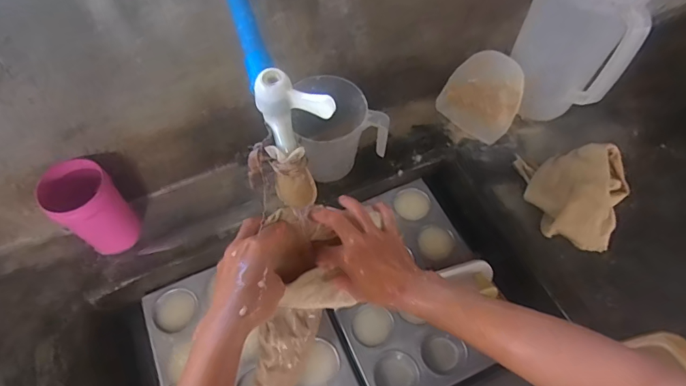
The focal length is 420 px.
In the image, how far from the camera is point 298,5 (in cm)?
54.7

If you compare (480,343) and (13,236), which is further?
(13,236)

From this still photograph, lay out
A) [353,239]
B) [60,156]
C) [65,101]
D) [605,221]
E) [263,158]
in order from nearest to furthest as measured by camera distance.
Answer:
[263,158], [353,239], [65,101], [60,156], [605,221]

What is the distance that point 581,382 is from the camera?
34.1 cm

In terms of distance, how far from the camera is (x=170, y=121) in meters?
0.611

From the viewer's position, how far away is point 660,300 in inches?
24.15

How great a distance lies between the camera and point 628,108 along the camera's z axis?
81.7cm

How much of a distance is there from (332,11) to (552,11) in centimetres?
33.1

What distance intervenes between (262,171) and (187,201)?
1.248 feet

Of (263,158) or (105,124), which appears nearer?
(263,158)

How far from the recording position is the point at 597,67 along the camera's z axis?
644 millimetres

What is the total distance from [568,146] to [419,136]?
0.865ft

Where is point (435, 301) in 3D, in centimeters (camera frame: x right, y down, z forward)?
(8.8, 10.4, 40.5)

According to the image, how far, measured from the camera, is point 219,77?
1.869 ft

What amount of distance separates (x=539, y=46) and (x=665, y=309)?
432 mm

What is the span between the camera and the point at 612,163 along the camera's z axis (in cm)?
68.3

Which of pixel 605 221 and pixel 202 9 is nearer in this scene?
pixel 202 9

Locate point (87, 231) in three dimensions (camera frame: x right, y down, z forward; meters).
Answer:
(-0.357, 0.054, 0.582)

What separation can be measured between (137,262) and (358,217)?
384 millimetres

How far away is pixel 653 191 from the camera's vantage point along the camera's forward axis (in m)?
0.712

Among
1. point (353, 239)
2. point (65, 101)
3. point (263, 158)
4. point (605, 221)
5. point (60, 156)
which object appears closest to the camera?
point (263, 158)

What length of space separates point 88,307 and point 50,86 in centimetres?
31.6

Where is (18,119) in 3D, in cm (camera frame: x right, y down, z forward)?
(-39.0, -8.8, 50.0)
